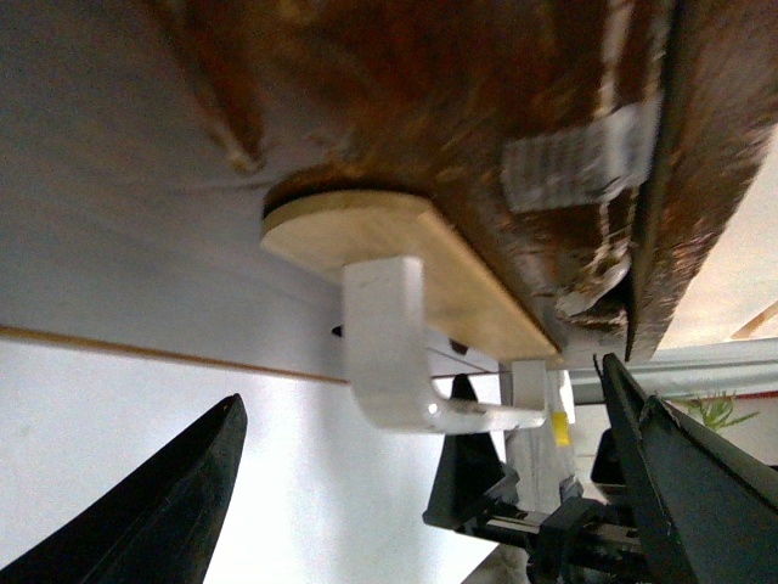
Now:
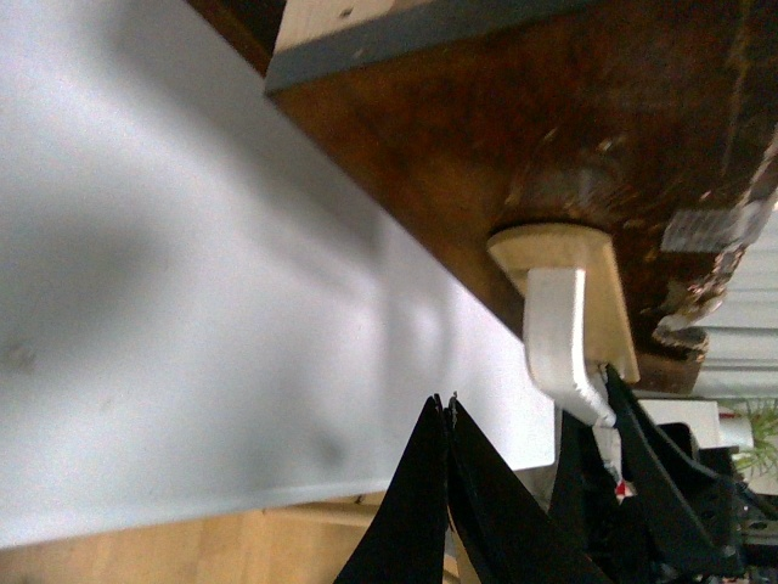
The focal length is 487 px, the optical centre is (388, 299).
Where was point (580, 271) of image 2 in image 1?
moved
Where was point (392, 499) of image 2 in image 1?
on the gripper
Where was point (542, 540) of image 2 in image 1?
on the gripper
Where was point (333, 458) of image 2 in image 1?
out of view
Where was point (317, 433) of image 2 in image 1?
out of view
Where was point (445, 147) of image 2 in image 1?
moved
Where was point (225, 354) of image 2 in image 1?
out of view
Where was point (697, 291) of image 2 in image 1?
moved
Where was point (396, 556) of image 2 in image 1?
on the gripper
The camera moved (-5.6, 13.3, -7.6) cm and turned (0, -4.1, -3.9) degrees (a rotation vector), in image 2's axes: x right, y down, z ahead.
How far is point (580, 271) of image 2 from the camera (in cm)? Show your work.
Same point in image 1: it moved, so can't triangulate
Estimated depth ≈ 11.8 cm
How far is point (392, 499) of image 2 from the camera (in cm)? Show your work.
Same point in image 1: it moves with the camera, so can't triangulate
Estimated depth ≈ 7.0 cm
